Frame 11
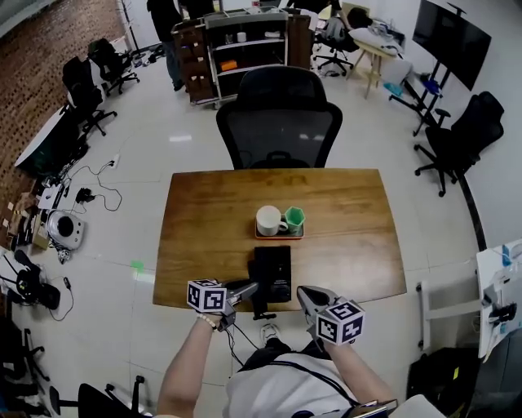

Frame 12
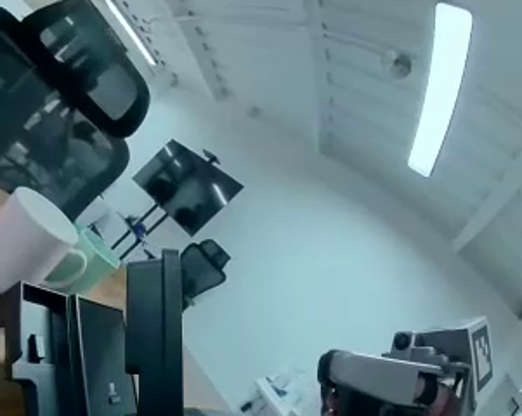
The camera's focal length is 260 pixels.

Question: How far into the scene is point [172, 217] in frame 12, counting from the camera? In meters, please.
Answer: approx. 2.39 meters

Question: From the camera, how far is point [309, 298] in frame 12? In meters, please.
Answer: approx. 2.24 meters

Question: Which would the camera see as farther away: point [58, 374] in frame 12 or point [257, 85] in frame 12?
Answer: point [257, 85] in frame 12

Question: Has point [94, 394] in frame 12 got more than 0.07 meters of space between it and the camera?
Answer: yep

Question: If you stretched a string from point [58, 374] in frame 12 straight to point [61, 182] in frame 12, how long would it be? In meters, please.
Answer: approx. 0.53 meters

